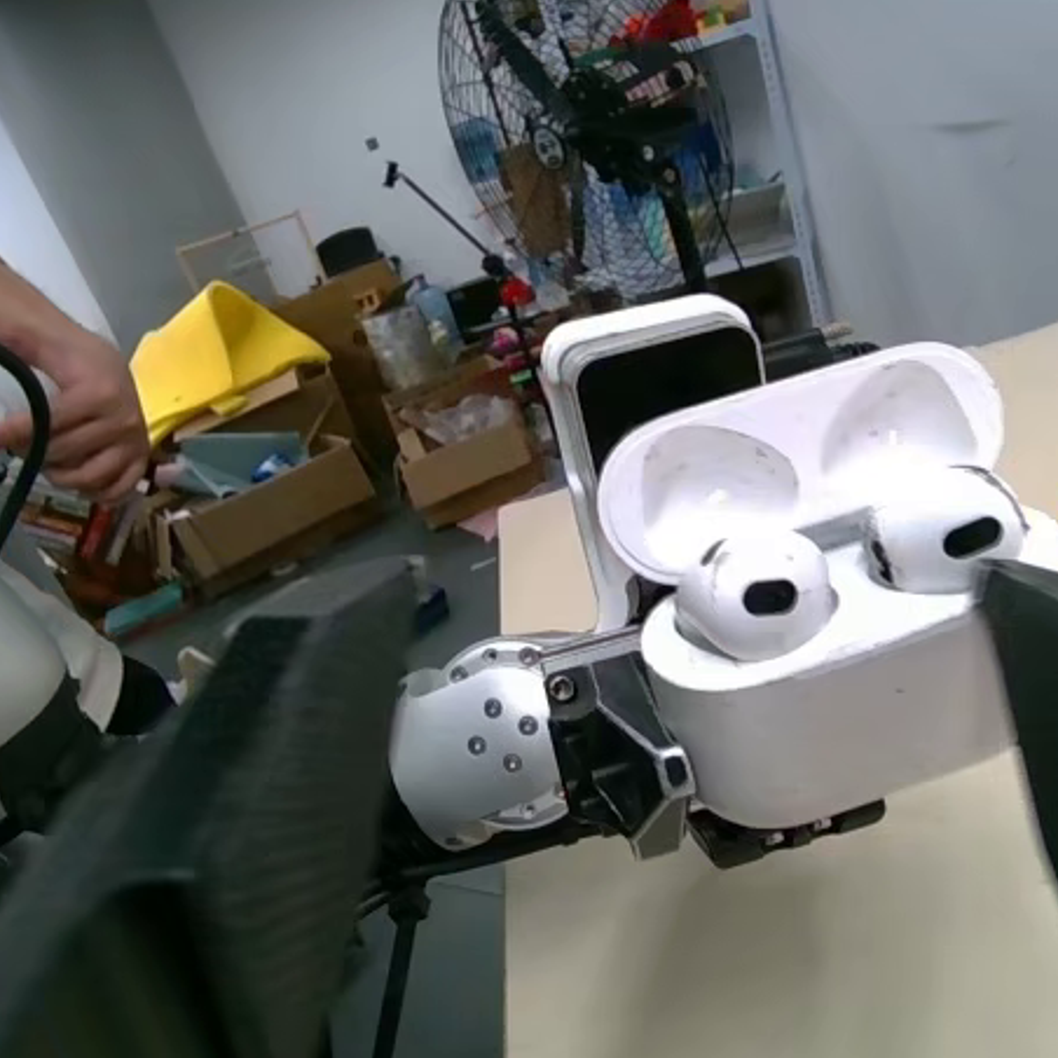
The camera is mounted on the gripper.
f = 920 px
| the earbud located at (754, 600) grip opening | 3cm |
| distance from camera to the earbud located at (754, 600) | 15cm |
